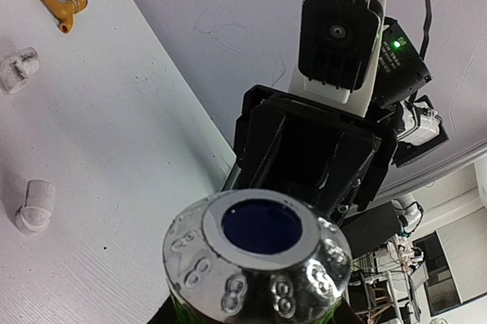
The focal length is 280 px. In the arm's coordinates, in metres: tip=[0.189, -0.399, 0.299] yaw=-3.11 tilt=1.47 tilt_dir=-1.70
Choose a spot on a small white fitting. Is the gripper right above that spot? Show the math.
Small white fitting: at (31, 217)
Where the gripper would land: (29, 304)
Gap right in the image: about -0.046 m
Gap up in the image: about 0.074 m
Image right, in the arm's axes = (cos(yaw), sin(yaw)) = (cos(-3.11), sin(-3.11)) = (-1.000, -0.032)
Image up, in the arm's axes = (-sin(yaw), cos(yaw)) = (0.032, -1.000)
Move = gap right * image right + gap up * image up = -0.046 * (-1.000, -0.032) + 0.074 * (0.032, -1.000) = (0.048, -0.073) m
Target = tip + move = (0.189, -0.399) + (0.048, -0.073) = (0.237, -0.472) m
Length of the move = sqrt(0.048^2 + (-0.073)^2) = 0.087 m
Lined up (within 0.02 m)? 0.087 >= 0.02, so no
